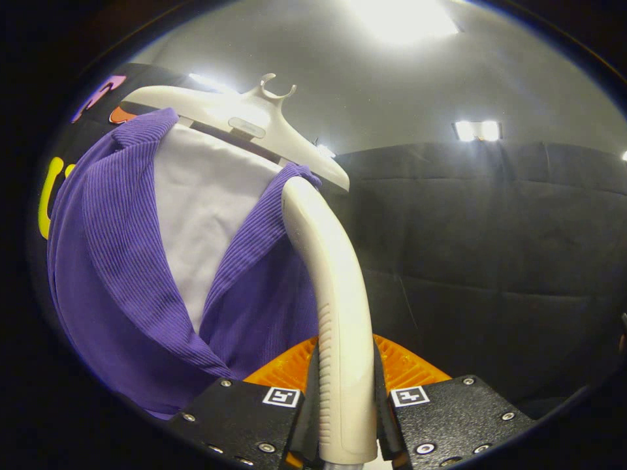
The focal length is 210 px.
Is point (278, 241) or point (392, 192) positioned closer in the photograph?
point (278, 241)

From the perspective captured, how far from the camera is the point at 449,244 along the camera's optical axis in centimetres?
52.9

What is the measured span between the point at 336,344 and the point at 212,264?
0.142 m

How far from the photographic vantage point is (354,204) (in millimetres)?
827

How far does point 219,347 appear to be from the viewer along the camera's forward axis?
161 millimetres

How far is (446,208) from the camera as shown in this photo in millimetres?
566

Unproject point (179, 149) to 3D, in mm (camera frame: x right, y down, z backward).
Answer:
(-136, -96, -164)

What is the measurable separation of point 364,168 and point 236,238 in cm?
80.1

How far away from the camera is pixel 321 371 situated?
0.289 feet

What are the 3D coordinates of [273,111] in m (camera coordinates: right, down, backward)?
(-0.062, -0.193, -0.245)

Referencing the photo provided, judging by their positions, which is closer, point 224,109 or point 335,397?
point 335,397

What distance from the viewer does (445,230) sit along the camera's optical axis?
0.549 m

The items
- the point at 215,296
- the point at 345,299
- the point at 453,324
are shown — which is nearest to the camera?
the point at 345,299

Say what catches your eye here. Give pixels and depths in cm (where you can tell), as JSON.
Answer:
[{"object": "hanger", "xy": [236, 114]}, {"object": "soft purple garment", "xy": [112, 261]}, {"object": "steamer handle", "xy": [340, 326], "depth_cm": 10.1}]

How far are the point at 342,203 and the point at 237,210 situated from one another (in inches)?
27.76

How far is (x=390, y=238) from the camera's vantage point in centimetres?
67.6

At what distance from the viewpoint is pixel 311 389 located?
0.232 ft

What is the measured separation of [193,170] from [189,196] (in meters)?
0.031
